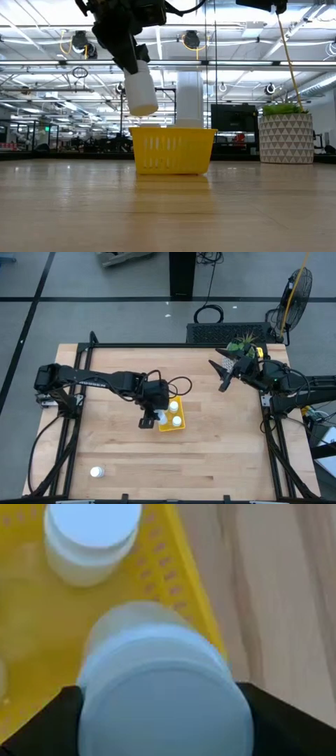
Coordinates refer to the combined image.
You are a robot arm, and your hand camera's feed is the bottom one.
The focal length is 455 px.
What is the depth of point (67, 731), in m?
0.082
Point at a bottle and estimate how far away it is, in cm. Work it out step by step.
Position in the image: (161, 724)
Edges: (82, 712), (249, 712)
Size in the image = 249 - 82 = 167 px
Actual size: about 3.3 cm
Depth = focal length * actual size / size in the image = 455 * 3.3 / 167 = 9.0 cm
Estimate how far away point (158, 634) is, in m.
0.101
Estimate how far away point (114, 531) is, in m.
0.168
